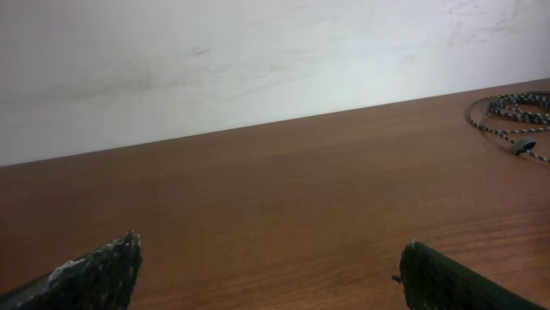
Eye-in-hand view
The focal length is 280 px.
Q1. Does the gap between the lens and the surface at (356, 175) exceed 70 centimetres? Write 1 for yes and 0 for no.
A1. 0

Q2. camera to the surface at (223, 106) distance pls
[cm] A rough figure will do. Number only.
A2. 60

Q3. Give me the depth of the surface at (168, 109). [cm] A rough figure will do. Number only.
A3. 58

Q4. depth from camera for the surface at (17, 160)
[cm] A rough figure will do. Number only.
A4. 59

Q5. Can you tell how far the surface at (106, 42) is from the camera (cm)? A rough figure will do. Number only.
A5. 51

Q6. Say the depth of the surface at (293, 135). [cm] A rough figure will do. Number only.
A6. 56

